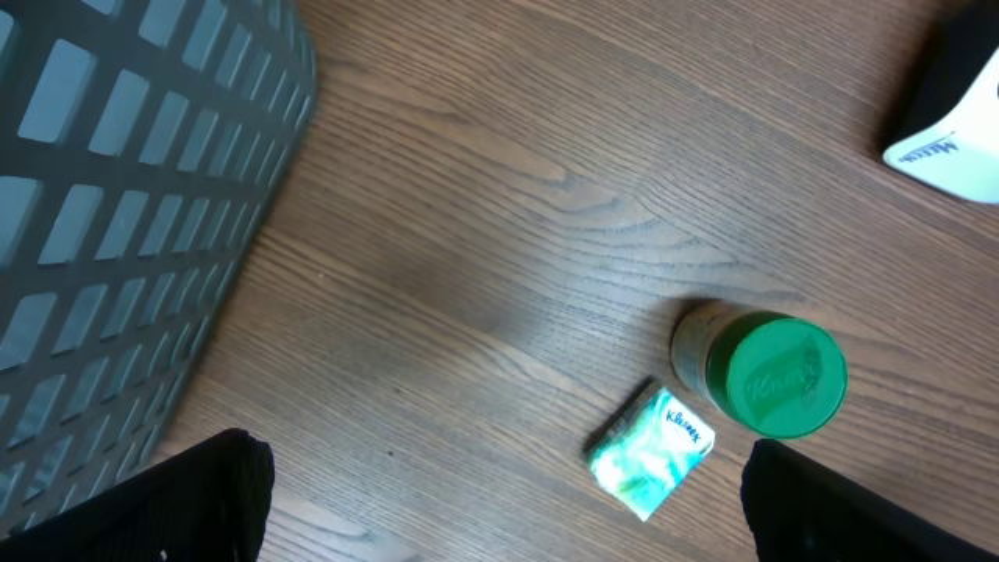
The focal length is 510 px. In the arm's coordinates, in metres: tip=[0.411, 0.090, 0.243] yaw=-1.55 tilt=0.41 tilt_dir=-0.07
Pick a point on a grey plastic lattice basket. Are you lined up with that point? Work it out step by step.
Grey plastic lattice basket: pixel (158, 88)
Where the gripper would land: (485, 314)
Offset right in the image ~ -0.106 m
Offset up in the image ~ 0.092 m
Image right, in the arm's axes = (cos(yaw), sin(yaw)) = (cos(-1.55), sin(-1.55)) = (0.021, -1.000)
Image up, in the arm's axes = (-sin(yaw), cos(yaw)) = (1.000, 0.021)
Move = offset right * image right + offset up * image up = -0.106 * (0.021, -1.000) + 0.092 * (1.000, 0.021) = (0.090, 0.108) m
Goal = tip + move = (0.411, 0.090) + (0.090, 0.108) = (0.501, 0.198) m
Distance to move = sqrt(0.090**2 + 0.108**2) = 0.141 m
Lined up (within 0.02 m)? 0.141 >= 0.02, so no
